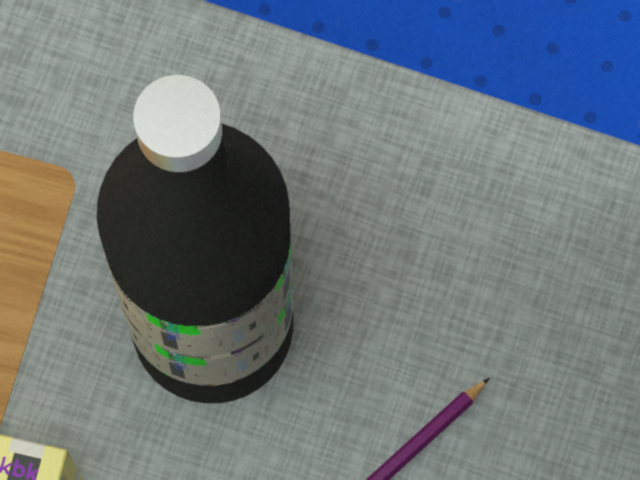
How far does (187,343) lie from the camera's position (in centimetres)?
97.0

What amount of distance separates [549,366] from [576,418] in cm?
2.7

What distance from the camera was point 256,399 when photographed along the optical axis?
3.564 feet

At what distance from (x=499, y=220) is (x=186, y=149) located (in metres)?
0.335

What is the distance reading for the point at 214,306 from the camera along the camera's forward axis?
91.3cm

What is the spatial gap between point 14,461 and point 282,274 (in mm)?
153

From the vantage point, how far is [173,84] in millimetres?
810

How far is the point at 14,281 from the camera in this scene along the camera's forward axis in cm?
110.0

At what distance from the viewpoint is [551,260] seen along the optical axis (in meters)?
1.105

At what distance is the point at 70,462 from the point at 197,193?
22.3 centimetres

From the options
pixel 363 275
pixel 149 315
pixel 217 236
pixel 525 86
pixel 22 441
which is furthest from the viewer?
pixel 525 86

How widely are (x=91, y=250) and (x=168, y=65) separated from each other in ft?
0.326

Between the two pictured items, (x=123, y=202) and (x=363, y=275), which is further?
(x=363, y=275)

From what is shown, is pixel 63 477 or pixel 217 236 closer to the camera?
pixel 217 236

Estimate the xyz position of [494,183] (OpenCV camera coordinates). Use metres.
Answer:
(0.083, -0.027, 1.115)

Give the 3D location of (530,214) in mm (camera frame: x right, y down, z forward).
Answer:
(100, -12, 1111)

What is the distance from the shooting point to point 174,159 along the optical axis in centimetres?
80.5

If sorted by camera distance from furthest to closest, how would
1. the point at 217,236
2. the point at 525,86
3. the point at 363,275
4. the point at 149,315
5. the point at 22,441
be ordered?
the point at 525,86
the point at 363,275
the point at 22,441
the point at 149,315
the point at 217,236

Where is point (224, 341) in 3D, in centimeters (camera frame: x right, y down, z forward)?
(-4.0, 4.2, 97.1)

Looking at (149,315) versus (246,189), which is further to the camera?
(149,315)

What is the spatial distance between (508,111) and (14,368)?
26.6 cm

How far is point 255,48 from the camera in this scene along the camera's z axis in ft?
3.720

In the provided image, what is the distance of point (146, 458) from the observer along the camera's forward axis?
1.078m
